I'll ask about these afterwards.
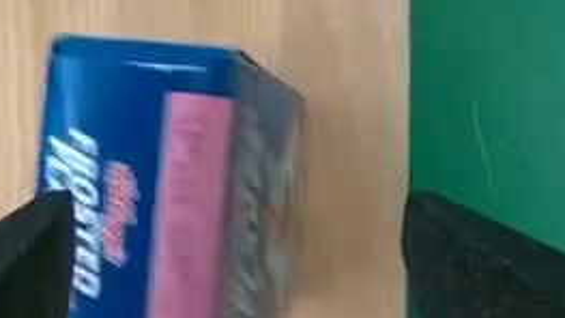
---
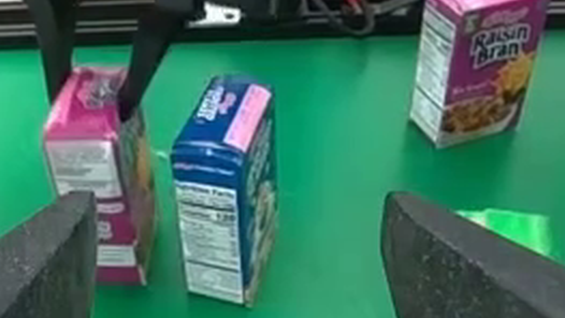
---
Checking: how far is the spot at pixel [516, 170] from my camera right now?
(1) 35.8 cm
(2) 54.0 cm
(2)

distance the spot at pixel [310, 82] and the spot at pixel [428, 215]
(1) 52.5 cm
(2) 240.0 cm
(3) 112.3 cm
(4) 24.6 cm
(1)

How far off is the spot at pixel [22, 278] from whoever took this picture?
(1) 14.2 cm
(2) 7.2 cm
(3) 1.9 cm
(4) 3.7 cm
(2)

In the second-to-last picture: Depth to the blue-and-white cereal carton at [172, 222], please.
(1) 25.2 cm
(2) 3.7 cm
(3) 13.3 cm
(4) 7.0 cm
(3)

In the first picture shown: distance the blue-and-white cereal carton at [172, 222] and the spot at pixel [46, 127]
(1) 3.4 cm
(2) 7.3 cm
(1)

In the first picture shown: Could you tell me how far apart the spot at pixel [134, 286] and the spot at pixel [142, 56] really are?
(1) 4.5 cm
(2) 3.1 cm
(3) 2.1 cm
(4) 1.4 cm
(1)

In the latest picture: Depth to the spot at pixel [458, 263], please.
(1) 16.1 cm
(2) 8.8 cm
(2)

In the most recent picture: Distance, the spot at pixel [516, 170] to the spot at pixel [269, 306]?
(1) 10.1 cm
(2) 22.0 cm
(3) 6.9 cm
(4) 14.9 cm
(2)

